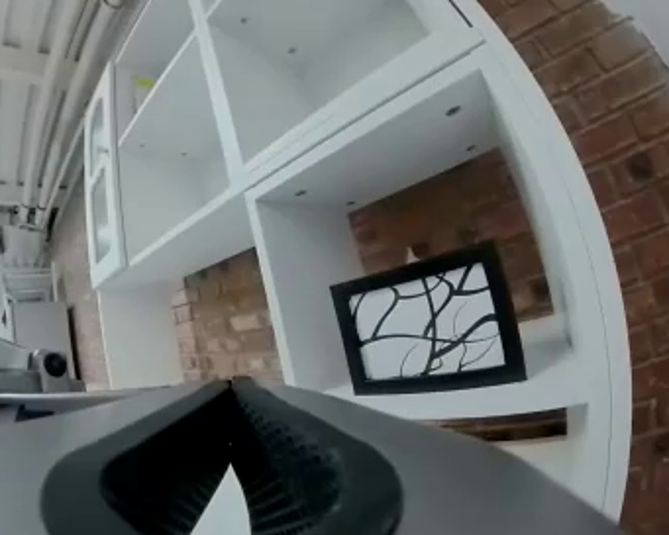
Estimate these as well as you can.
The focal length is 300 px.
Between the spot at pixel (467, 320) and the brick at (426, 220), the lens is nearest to the spot at pixel (467, 320).
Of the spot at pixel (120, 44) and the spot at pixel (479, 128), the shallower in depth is the spot at pixel (479, 128).
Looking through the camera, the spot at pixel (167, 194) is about 66.5 centimetres away.
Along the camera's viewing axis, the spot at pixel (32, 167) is 137.5 centimetres out.
